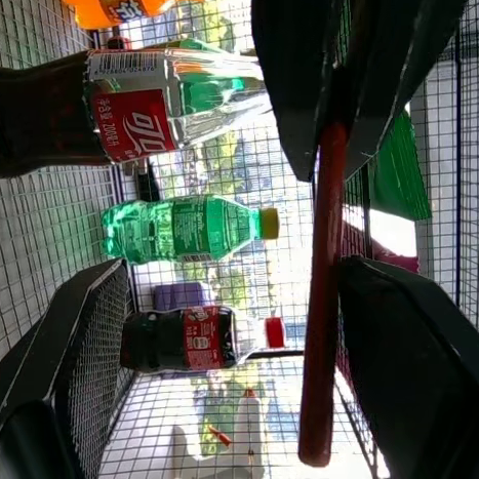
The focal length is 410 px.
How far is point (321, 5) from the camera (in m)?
0.06
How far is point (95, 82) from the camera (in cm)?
18.3
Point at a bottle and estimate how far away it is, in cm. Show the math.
Pixel: (196, 228)
Edges: (107, 234), (278, 223)
Apparent size = √((278 - 107)² + (234 - 223)²) = 171 px
Actual size ≈ 15.6 cm
Distance = focal length · actual size / apparent size = 410 · 15.6 / 171 = 37.4 cm
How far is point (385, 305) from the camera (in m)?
0.07
